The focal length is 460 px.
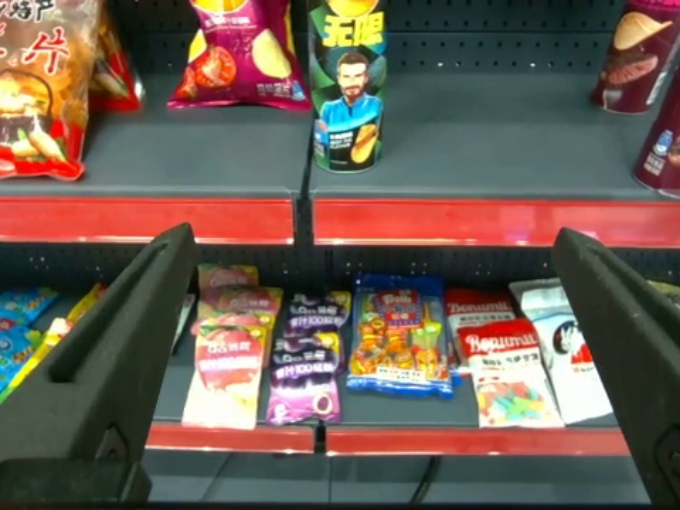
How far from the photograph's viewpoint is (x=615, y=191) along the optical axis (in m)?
0.406

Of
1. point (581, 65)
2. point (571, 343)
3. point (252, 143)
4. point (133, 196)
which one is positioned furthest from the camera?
point (571, 343)

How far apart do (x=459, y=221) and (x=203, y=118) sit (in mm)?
317

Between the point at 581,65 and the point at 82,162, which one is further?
the point at 581,65

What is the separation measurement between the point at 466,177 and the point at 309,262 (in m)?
0.484

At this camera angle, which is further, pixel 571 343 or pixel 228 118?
pixel 571 343

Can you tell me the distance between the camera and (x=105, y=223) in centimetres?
41.6

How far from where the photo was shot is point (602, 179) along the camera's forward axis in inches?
16.57

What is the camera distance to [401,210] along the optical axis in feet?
1.320

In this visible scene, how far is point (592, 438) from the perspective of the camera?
2.264ft

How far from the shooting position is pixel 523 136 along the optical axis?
0.490 meters

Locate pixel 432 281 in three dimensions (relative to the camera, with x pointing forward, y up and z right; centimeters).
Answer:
(84.5, -4.8, 17.0)

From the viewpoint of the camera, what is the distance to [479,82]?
608 mm

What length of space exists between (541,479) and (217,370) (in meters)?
0.812

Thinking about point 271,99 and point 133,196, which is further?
point 271,99

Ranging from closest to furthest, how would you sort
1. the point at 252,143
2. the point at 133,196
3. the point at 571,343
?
the point at 133,196, the point at 252,143, the point at 571,343

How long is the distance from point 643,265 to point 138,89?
902 millimetres

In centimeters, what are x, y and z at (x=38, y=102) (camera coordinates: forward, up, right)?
(43.1, 14.1, -27.7)

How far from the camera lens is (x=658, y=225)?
0.405 meters

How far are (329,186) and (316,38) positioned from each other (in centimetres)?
11.9

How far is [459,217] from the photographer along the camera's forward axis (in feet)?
1.327

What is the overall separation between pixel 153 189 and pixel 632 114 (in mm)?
519

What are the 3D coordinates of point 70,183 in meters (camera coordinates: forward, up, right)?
(0.423, 0.065, -0.244)
